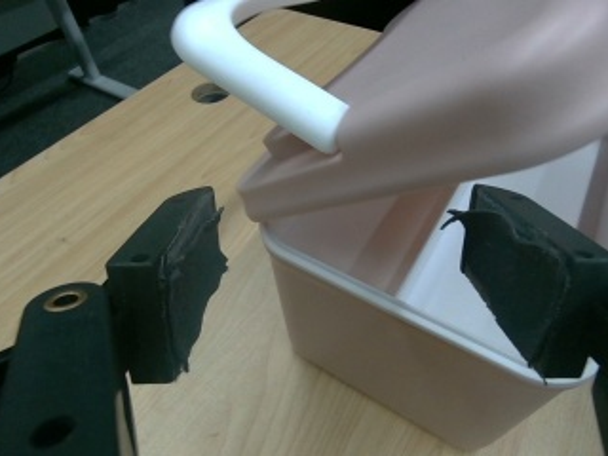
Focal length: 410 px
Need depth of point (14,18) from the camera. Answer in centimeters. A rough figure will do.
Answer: 147 centimetres
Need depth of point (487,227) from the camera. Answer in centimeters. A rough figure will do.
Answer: 10 centimetres
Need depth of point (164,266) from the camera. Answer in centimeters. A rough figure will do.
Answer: 8 centimetres
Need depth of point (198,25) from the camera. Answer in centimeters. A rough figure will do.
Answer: 14 centimetres
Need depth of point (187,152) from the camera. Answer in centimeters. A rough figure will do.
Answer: 45 centimetres
